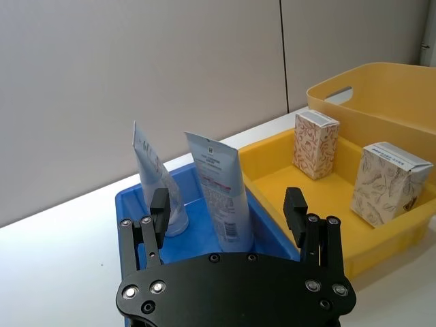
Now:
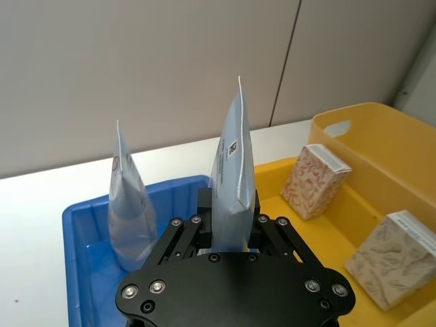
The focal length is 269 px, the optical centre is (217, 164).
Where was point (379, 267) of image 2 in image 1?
[373, 197]
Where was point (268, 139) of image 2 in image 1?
[285, 123]
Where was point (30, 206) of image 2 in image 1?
[99, 204]
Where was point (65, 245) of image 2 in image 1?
[116, 214]
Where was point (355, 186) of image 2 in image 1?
[348, 136]
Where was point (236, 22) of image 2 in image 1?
[223, 33]
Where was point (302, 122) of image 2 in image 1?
hidden
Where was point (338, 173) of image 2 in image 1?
[325, 127]
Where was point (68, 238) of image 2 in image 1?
[118, 210]
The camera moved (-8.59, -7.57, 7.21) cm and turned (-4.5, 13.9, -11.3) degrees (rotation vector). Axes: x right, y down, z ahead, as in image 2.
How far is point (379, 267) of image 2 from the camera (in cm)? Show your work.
Match in image 1: (373, 197)
Lens distortion: small
Without the rotation = (373, 197) rotated by (4.5, -13.9, 11.3) degrees = (288, 194)
Disparity in x = 288 - 379 = -91 px
Pixels from centre = 288 - 217 = 71 px
Depth = (focal length * move right - pixels from centre * move ahead) / disparity = (269 * (-8.59) - 71 * 7.21) / (-91) = (-2310.71 - 511.91) / (-91) = -2822.62 / (-91) = 31.0 cm
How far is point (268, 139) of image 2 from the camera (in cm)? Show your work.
Match in image 1: (285, 123)
Lens distortion: small
Without the rotation = (285, 123) rotated by (4.5, -13.9, 11.3) degrees = (228, 110)
Disparity in x = 228 - 268 = -40 px
Pixels from centre = 228 - 217 = 11 px
Depth = (focal length * move right - pixels from centre * move ahead) / disparity = (269 * (-8.59) - 11 * 7.21) / (-40) = (-2310.71 - 79.31) / (-40) = -2390.02 / (-40) = 59.8 cm
